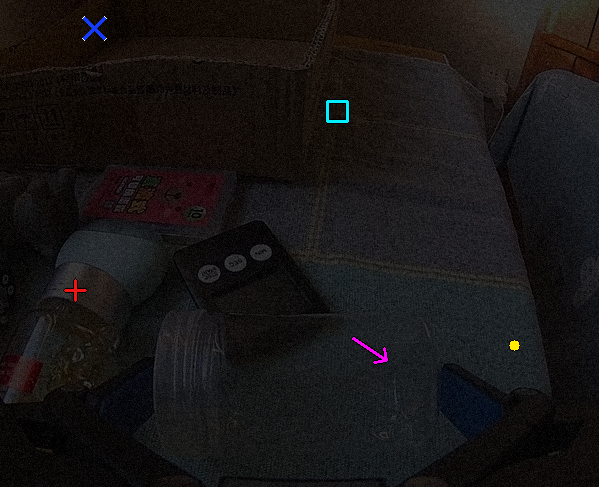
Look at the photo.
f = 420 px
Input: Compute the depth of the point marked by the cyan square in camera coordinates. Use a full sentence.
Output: The distance from the camera to the point marked by the cyan square is 33 cm.
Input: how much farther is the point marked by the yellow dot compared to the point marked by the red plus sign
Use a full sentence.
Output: Taking the point marked by the red plus sign as the reference, the point marked by the yellow dot is farther away by 4 cm.
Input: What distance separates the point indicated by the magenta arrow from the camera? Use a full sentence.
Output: The point indicated by the magenta arrow lies at roughly 13 cm from the camera.
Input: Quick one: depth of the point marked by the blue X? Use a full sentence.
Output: Measured from the camera, the point marked by the blue X is 37 cm away.
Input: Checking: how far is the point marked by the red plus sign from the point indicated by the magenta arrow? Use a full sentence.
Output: The Euclidean distance from the point marked by the red plus sign to the point indicated by the magenta arrow measures 12 cm.
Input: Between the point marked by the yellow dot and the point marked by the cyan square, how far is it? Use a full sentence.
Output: The Euclidean distance from the point marked by the cyan square to the point marked by the yellow dot measures 23 cm.
